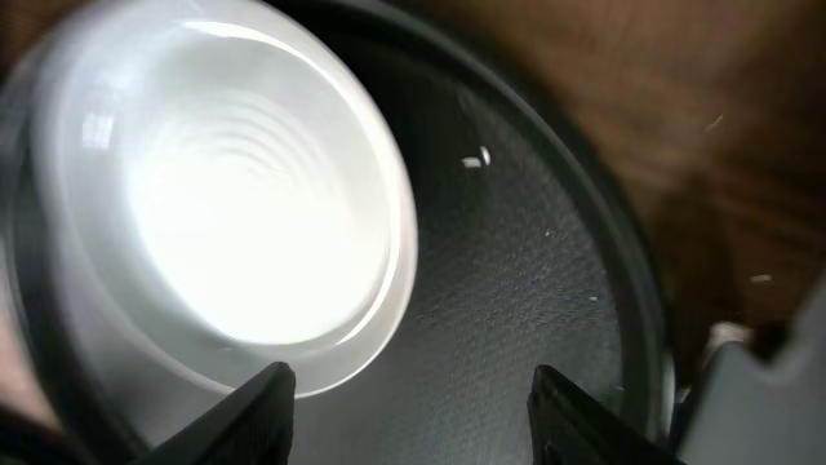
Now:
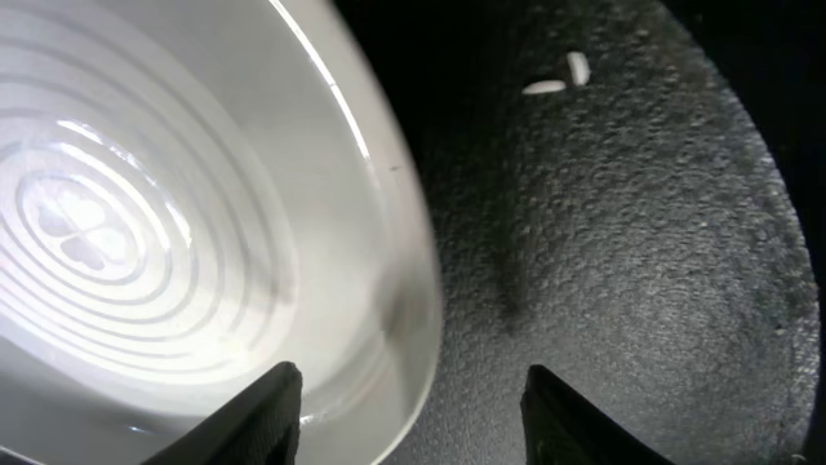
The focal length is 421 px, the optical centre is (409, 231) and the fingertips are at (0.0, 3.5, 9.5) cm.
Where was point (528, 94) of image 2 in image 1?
[465, 163]
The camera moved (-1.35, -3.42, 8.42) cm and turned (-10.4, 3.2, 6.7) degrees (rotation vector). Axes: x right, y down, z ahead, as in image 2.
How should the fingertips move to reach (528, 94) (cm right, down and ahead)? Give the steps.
Match in image 1: (465, 163)
Lens distortion: small
Without the rotation = (465, 163) rotated by (10.4, -3.2, -6.7) degrees = (430, 77)
Disparity in x = 430 - 528 = -98 px
Pixels from centre = 430 - 409 = 21 px
Depth = (focal length × move right - pixels from centre × move ahead) / disparity = (421 × (-1.35) - 21 × 8.42) / (-98) = (-568.35 - 176.82) / (-98) = -745.17 / (-98) = 7.6 cm
Right of the camera = (x - centre x) × depth / focal length = (528 - 409) × 7.6 / 421 = 2.1 cm
Down from the camera = (y - centre y) × depth / focal length = (94 - 231) × 7.6 / 421 = -2.5 cm
Offset = (right, down, depth) - fingertips = (2.1, -2.5, 7.6) - (0.0, 3.5, 9.5) = (2.1, -6.0, -1.9) cm
Between the fingers? no
